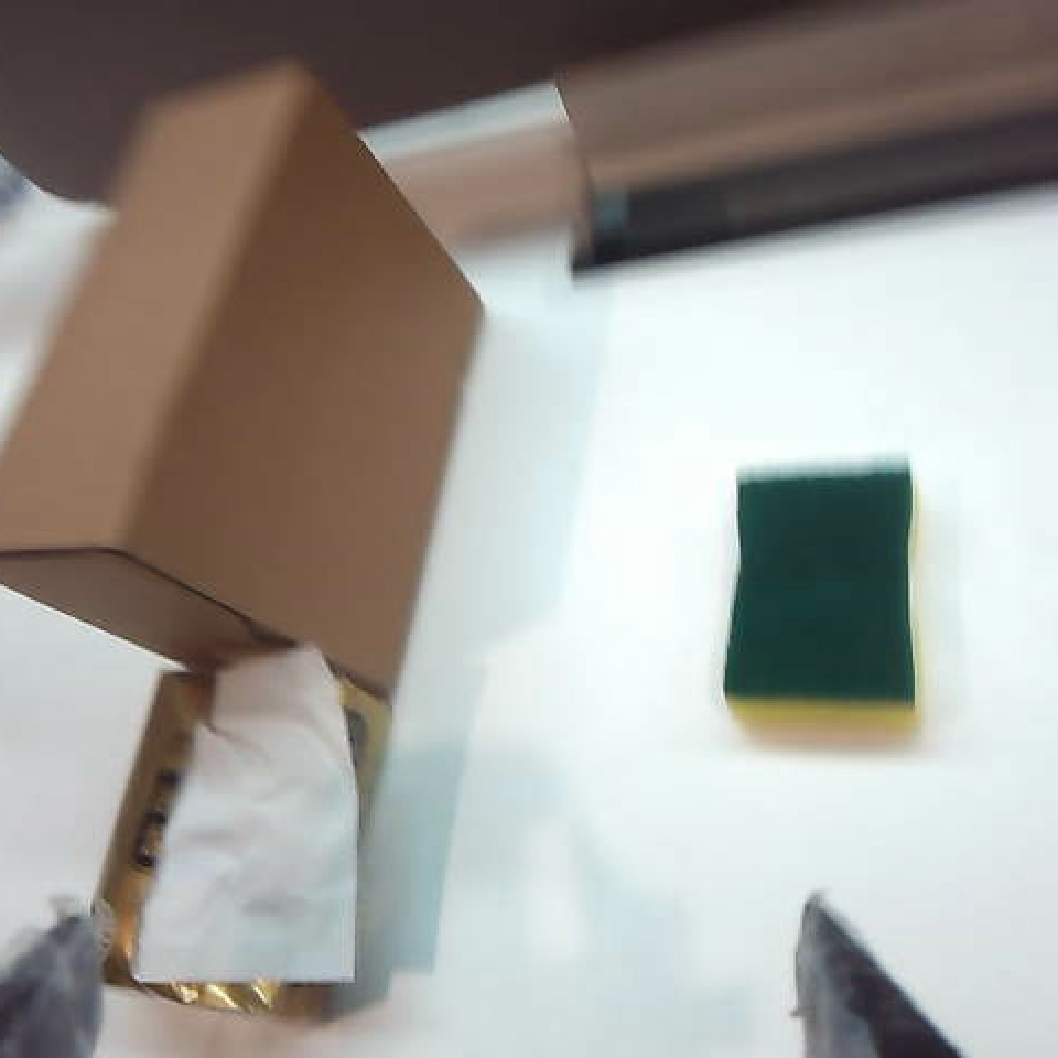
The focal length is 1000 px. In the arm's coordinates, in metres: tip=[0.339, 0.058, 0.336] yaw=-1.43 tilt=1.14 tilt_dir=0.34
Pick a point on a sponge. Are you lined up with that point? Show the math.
Sponge: pixel (821, 629)
Where the gripper would land, going straight down: below the picture
Gap right in the picture ≈ 0.005 m
Gap up in the picture ≈ 0.150 m
Picture right, in the arm's axes = (cos(yaw), sin(yaw)) = (cos(-1.43), sin(-1.43)) = (0.140, -0.990)
Picture up, in the arm's axes = (-sin(yaw), cos(yaw)) = (0.990, 0.140)
Move = gap right · picture right + gap up · picture up = 0.005 · (0.140, -0.990) + 0.150 · (0.990, 0.140) = (0.149, 0.016) m
New position = tip + move = (0.339, 0.058) + (0.149, 0.016) = (0.488, 0.074) m
Length of the move = √(0.149² + 0.016²) = 0.150 m
Lined up (within 0.02 m)? 0.150 ≥ 0.02, so no
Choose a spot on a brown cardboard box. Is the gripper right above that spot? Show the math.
Brown cardboard box: pixel (212, 486)
Where the gripper would land, going straight down: below the picture
Gap right in the picture ≈ -0.193 m
Gap up in the picture ≈ 0.186 m
Picture right, in the arm's axes = (cos(yaw), sin(yaw)) = (cos(-1.43), sin(-1.43)) = (0.140, -0.990)
Picture up, in the arm's axes = (-sin(yaw), cos(yaw)) = (0.990, 0.140)
Move = gap right · picture right + gap up · picture up = -0.193 · (0.140, -0.990) + 0.186 · (0.990, 0.140) = (0.157, 0.217) m
New position = tip + move = (0.339, 0.058) + (0.157, 0.217) = (0.496, 0.275) m
Length of the move = √(0.157² + 0.217²) = 0.268 m
Lined up (within 0.02 m)? 0.268 ≥ 0.02, so no
